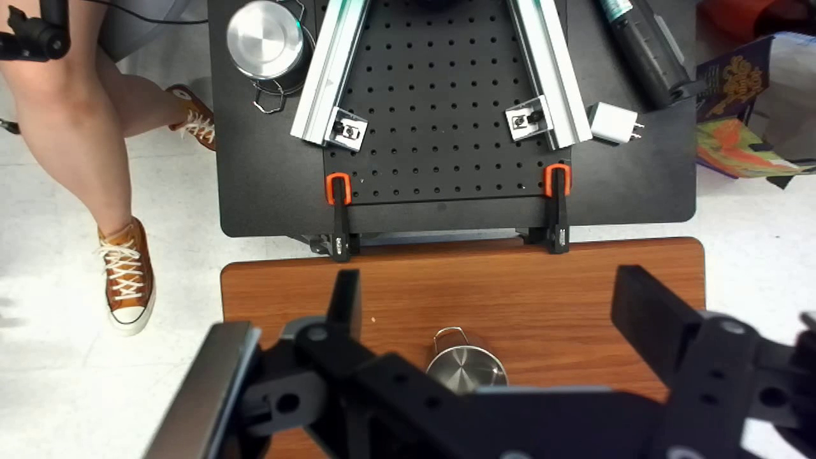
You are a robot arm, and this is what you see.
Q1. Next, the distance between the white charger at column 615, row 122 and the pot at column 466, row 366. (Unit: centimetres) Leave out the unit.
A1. 34.7

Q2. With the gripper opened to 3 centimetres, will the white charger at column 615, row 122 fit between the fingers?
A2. nope

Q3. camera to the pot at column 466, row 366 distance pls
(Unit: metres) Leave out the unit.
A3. 0.570

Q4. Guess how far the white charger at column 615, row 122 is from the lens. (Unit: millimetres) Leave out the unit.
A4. 563

